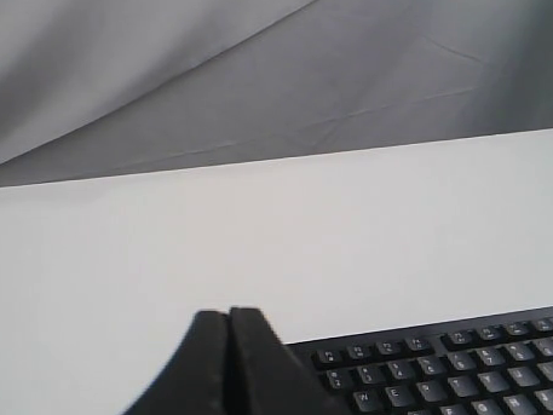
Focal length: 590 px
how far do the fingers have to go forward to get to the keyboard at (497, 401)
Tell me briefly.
About 17.6 centimetres, forward only.
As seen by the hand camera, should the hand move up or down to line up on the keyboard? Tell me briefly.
Looks like down.
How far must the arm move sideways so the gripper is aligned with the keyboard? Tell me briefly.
Looks like 15.1 centimetres right.
